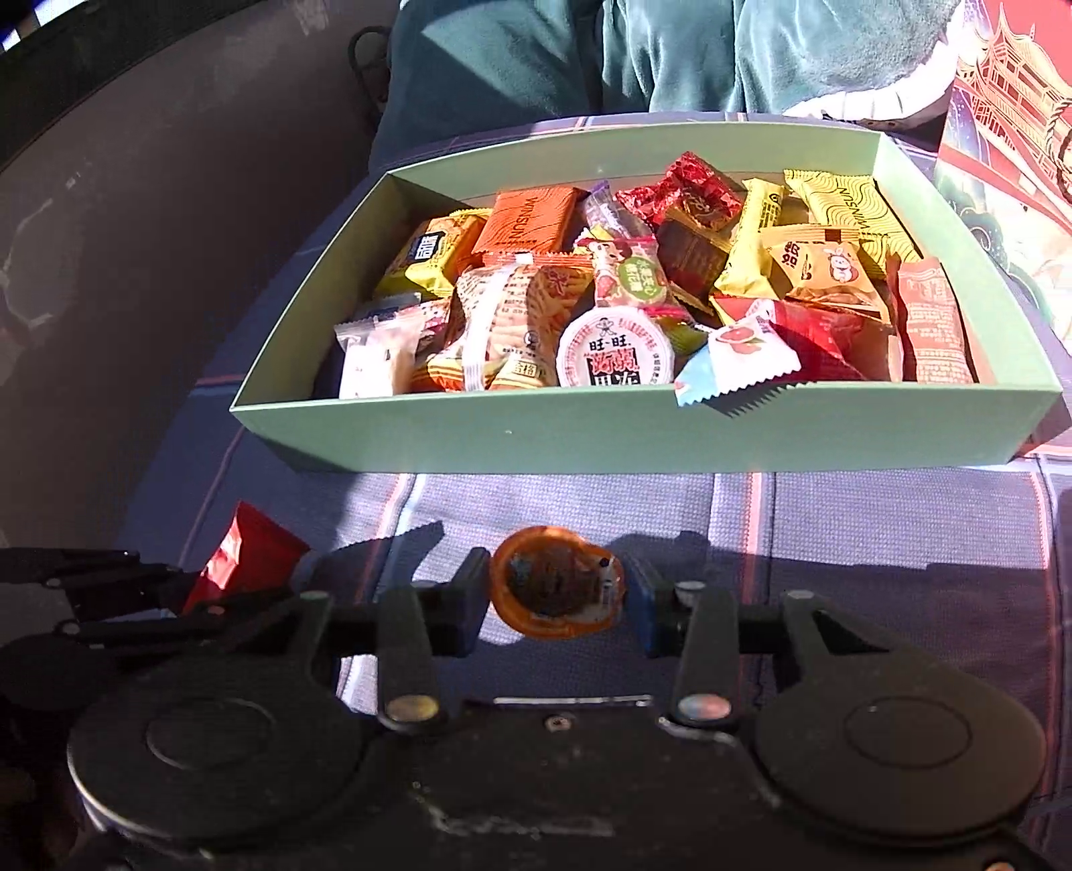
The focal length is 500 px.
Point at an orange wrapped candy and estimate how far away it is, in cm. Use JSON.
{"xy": [555, 583], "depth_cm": 13.6}
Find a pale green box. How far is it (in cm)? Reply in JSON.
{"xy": [468, 436], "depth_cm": 20.1}
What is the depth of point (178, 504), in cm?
27.4
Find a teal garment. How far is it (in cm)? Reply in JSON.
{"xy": [670, 53], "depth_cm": 43.2}
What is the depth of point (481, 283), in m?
0.24
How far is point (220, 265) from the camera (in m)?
0.81
